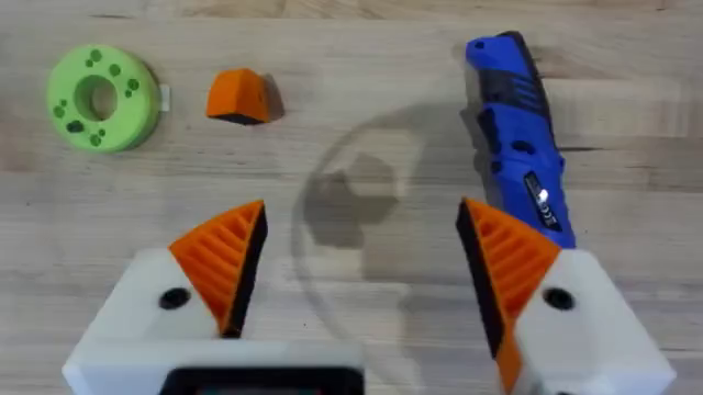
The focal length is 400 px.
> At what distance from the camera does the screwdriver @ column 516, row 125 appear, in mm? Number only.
302
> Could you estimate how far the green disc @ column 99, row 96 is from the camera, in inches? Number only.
13.8
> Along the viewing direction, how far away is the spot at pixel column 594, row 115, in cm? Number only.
33.5
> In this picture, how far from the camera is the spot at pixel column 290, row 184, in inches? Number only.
13.9
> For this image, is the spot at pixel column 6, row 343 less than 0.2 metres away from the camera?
No
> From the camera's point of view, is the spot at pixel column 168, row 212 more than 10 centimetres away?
Yes
